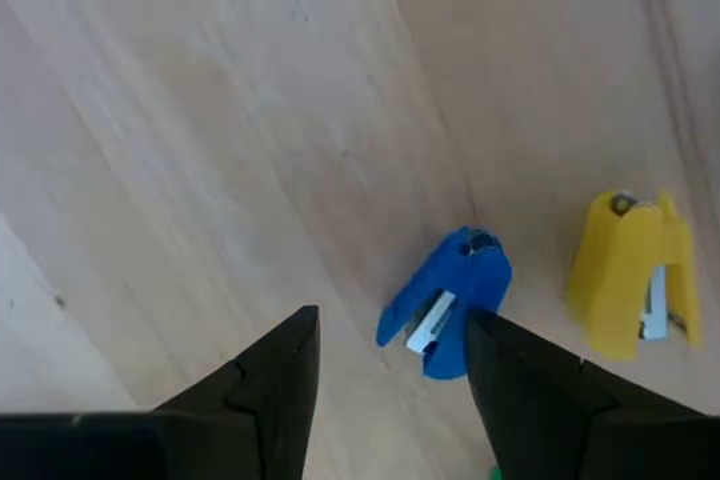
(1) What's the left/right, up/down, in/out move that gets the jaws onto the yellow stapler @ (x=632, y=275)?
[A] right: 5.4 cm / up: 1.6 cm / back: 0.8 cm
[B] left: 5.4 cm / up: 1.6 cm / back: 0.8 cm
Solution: [A] right: 5.4 cm / up: 1.6 cm / back: 0.8 cm
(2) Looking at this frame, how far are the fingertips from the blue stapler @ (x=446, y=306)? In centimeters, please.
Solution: 1.5 cm
